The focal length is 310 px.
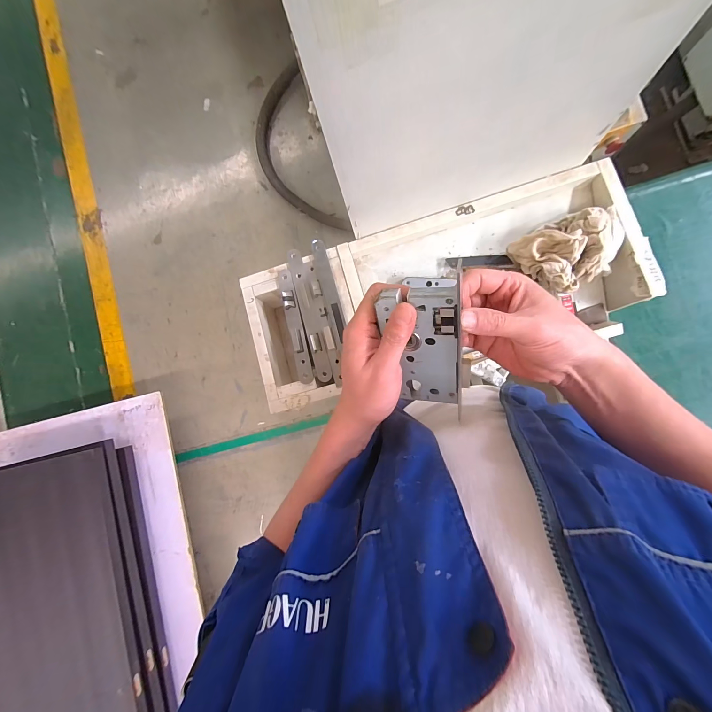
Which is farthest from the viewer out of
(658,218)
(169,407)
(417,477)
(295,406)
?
(169,407)

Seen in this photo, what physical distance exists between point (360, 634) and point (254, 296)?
0.431 meters

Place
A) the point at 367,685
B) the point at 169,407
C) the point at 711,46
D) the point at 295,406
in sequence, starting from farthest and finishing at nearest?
1. the point at 169,407
2. the point at 711,46
3. the point at 295,406
4. the point at 367,685

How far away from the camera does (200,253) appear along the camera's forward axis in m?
1.810

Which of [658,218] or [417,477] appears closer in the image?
[417,477]

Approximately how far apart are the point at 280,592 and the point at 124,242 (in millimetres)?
2265

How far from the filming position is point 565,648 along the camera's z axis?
145 mm

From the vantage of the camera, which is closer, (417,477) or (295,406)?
(417,477)

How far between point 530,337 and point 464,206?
0.286 m

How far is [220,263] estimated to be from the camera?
5.884 feet

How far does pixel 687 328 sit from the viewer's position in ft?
2.121

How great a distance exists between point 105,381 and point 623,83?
243.6cm

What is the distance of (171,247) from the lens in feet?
5.992

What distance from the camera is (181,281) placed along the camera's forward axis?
71.49 inches

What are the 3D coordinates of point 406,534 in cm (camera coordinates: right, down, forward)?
(3.3, 11.5, 20.1)

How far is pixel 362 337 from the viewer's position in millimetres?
272

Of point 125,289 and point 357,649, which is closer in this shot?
point 357,649

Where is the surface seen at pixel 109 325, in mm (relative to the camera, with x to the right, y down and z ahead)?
(-1502, -184, 1896)

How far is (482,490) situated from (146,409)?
1.876 meters

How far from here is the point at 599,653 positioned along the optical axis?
141 mm

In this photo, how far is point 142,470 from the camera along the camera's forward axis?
161.3cm

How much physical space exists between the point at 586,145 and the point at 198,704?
0.653 m

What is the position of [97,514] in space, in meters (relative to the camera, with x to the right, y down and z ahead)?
(-1.128, 0.691, 1.359)
